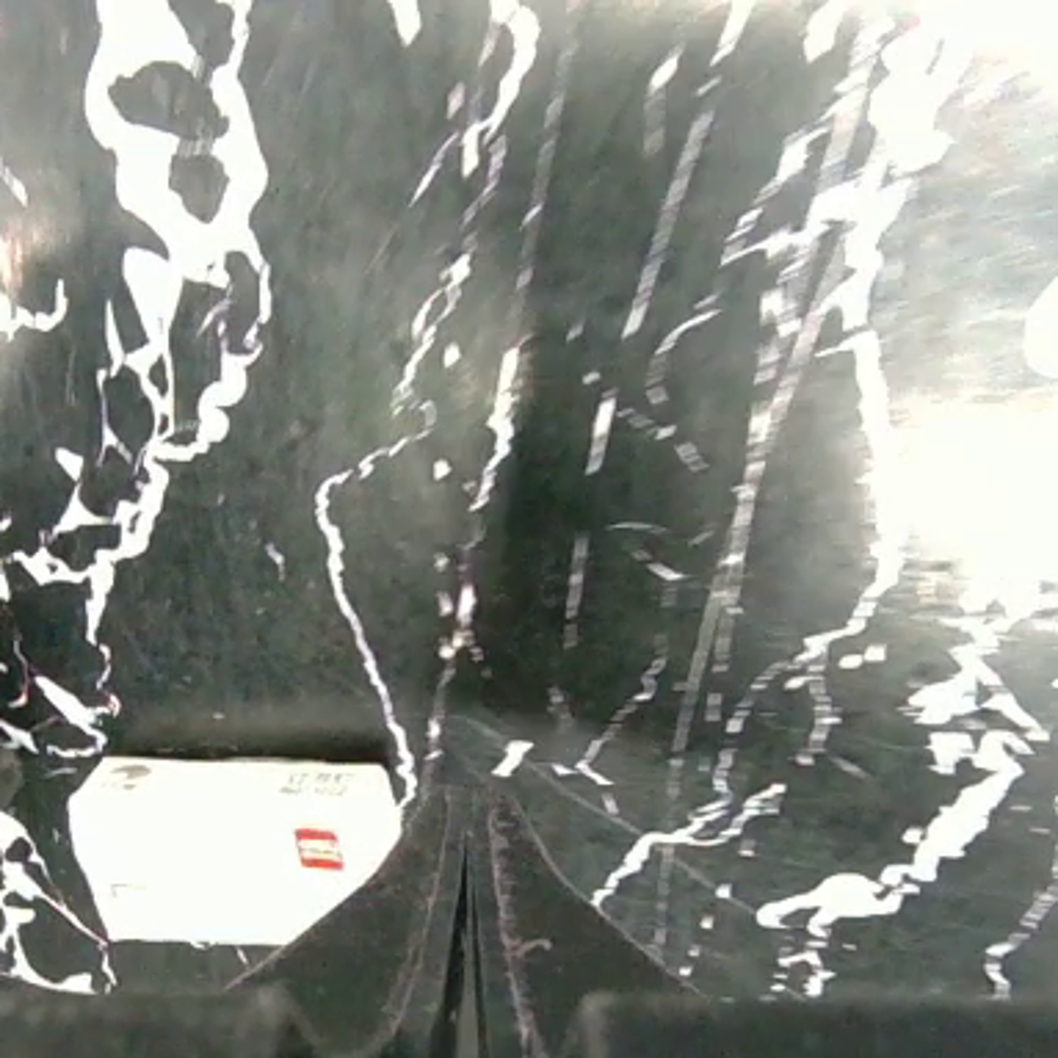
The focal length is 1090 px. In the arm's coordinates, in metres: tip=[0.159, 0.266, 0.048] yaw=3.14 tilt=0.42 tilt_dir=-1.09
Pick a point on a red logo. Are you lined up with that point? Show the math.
Red logo: pixel (321, 854)
Going straight down, the gripper lands at: (515, 691)
Gap right in the picture ≈ -0.029 m
Gap up in the picture ≈ -0.025 m
Picture right, in the arm's axes = (cos(yaw), sin(yaw)) = (cos(3.14), sin(3.14)) = (-1.000, 0.002)
Picture up, in the arm's axes = (-sin(yaw), cos(yaw)) = (-0.002, -1.000)
Move = gap right * picture right + gap up * picture up = -0.029 * (-1.000, 0.002) + (-0.025) * (-0.002, -1.000) = (0.029, 0.025) m
New position = tip + move = (0.159, 0.266) + (0.029, 0.025) = (0.188, 0.291) m
Length of the move = sqrt(0.029^2 + 0.025^2) = 0.038 m
Lined up (within 0.02 m)? 0.038 >= 0.02, so no
